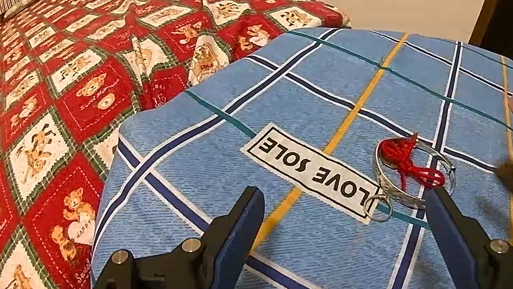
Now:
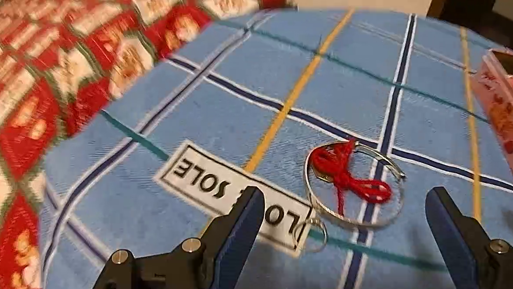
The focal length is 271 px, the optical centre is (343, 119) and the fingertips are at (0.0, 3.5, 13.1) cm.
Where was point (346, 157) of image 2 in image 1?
[408, 149]
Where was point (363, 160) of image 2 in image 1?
[421, 155]
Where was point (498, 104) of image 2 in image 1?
out of view
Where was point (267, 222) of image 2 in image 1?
[342, 194]
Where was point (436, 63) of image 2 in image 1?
[480, 83]
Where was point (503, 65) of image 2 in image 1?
out of view
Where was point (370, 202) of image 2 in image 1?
[427, 187]
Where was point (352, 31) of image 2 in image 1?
[409, 51]
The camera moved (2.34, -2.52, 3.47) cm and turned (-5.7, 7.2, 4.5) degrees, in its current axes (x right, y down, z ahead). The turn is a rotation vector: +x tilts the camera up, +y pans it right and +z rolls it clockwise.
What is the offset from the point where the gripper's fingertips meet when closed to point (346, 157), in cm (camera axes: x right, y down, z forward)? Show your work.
In image 1: (408, 149)
Lens distortion: small
Without the rotation = (408, 149) rotated by (5.7, -7.2, -4.5) degrees = (374, 118)
Shift in y = 118 - 157 = -39 px
Pixels from centre = 118 - 119 = -1 px
Depth = (focal length · move down - pixels from centre · move ahead) / shift = (271 · (-2.52) - (-1) · 3.47) / (-39) = (-682.92 - (-3.47)) / (-39) = -679.45 / (-39) = 17.4 cm
Right of the camera = (x - centre x) · depth / focal length = (346 - 343) · 17.4 / 271 = 0.2 cm
Down from the camera = (y - centre y) · depth / focal length = (157 - 119) · 17.4 / 271 = 2.4 cm
Offset = (right, down, depth) - fingertips = (0.2, 2.4, 17.4) - (0.0, 3.5, 13.1) = (0.2, -1.1, 4.3) cm
Between the fingers? no
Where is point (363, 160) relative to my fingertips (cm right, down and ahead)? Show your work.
In image 1: (421, 155)
Lens distortion: small
Without the rotation = (421, 155) rotated by (5.7, -7.2, -4.5) degrees = (386, 123)
Shift in y = 123 - 160 = -37 px
Pixels from centre = 123 - 119 = 4 px
Depth = (focal length · move down - pixels from centre · move ahead) / shift = (271 · (-2.52) - 4 · 3.47) / (-37) = (-682.92 - 13.88) / (-37) = -696.8 / (-37) = 18.8 cm
Right of the camera = (x - centre x) · depth / focal length = (363 - 343) · 18.8 / 271 = 1.4 cm
Down from the camera = (y - centre y) · depth / focal length = (160 - 119) · 18.8 / 271 = 2.8 cm
Offset = (right, down, depth) - fingertips = (1.4, 2.8, 18.8) - (0.0, 3.5, 13.1) = (1.4, -0.7, 5.7) cm
Between the fingers? no
